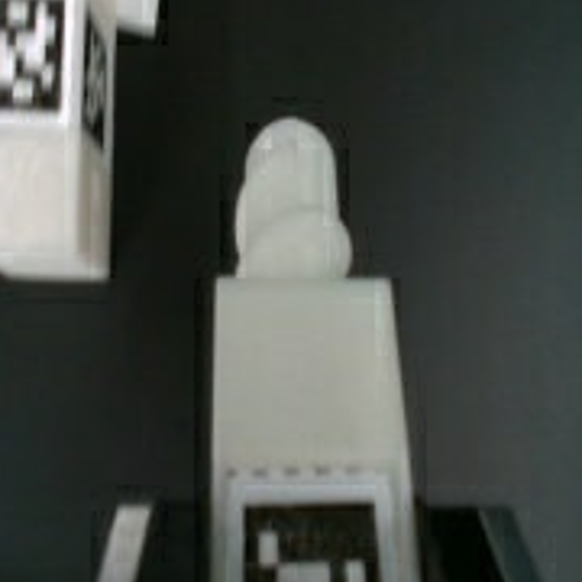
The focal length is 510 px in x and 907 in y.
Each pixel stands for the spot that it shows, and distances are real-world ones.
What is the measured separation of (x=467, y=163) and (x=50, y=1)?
13.0 cm

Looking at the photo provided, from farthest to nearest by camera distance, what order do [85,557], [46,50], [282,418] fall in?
[85,557] > [46,50] > [282,418]

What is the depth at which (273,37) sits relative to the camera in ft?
0.560

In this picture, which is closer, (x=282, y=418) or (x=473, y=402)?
(x=282, y=418)

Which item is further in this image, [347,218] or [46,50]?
[347,218]

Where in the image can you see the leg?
[305, 402]

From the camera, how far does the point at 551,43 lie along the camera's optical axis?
0.582 feet

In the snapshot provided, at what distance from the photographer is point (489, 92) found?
0.572 feet

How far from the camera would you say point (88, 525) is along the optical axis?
15.5 centimetres

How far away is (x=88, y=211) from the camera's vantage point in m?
0.142

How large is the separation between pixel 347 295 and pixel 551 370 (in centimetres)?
11.5

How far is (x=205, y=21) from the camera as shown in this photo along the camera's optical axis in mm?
169

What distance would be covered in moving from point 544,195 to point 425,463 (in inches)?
2.57

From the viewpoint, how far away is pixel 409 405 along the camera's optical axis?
16.6 centimetres

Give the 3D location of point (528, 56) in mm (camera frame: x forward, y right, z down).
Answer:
(176, 81, -45)

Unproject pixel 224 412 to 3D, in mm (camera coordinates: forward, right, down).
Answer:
(78, -10, 10)

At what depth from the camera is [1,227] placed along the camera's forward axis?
0.130m
